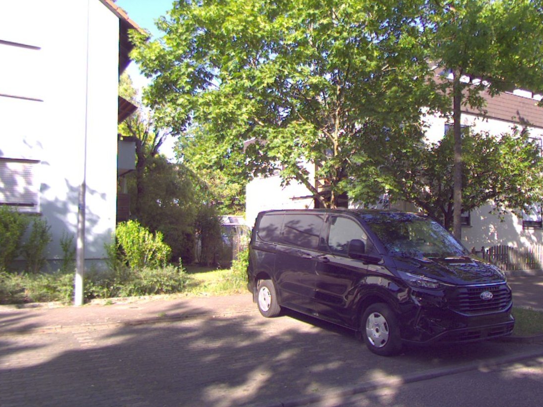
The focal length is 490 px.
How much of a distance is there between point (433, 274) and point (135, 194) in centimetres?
1523

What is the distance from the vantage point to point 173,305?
30.7 ft

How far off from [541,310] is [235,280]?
256 inches

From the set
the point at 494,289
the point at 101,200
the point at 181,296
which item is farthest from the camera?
the point at 101,200

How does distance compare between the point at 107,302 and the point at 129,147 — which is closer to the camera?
the point at 107,302

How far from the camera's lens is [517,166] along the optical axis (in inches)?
629

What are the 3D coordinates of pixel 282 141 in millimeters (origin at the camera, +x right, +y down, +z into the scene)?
(211, -1141, 9380)

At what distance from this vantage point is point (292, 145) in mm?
11288

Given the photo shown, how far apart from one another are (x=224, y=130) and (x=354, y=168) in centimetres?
318

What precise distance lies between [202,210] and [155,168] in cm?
313

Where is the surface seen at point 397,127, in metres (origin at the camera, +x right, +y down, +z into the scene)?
(4.50, -2.60, 17.59)

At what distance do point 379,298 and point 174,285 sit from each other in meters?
5.71

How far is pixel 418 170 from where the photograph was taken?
16.2m

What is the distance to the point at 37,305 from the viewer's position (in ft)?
30.1

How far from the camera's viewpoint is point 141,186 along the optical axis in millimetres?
19238

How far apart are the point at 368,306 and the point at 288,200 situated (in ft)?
64.2

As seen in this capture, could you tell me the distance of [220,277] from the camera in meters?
13.4

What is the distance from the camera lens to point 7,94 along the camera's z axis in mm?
12011

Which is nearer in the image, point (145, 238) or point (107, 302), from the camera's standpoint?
point (107, 302)

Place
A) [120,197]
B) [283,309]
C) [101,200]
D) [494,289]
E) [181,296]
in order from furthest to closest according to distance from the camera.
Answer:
[120,197] → [101,200] → [181,296] → [283,309] → [494,289]

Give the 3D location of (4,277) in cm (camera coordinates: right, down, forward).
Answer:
(-517, 138, 949)

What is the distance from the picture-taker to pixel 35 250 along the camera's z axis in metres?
11.6

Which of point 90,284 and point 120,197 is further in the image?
point 120,197
